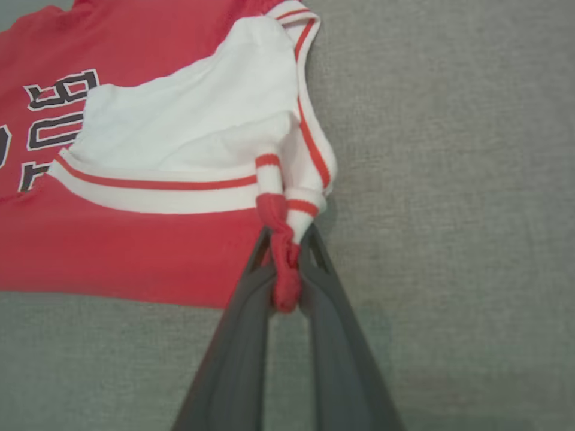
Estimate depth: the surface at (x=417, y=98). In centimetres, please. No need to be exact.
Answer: 15 cm
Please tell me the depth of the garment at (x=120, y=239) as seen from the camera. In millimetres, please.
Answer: 156 mm
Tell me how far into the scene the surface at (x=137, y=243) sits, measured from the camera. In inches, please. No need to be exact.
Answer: 6 in
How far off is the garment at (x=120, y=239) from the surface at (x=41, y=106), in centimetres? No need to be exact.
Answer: 13 cm
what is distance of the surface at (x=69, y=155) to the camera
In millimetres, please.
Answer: 174 mm
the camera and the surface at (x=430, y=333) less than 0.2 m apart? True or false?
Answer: true
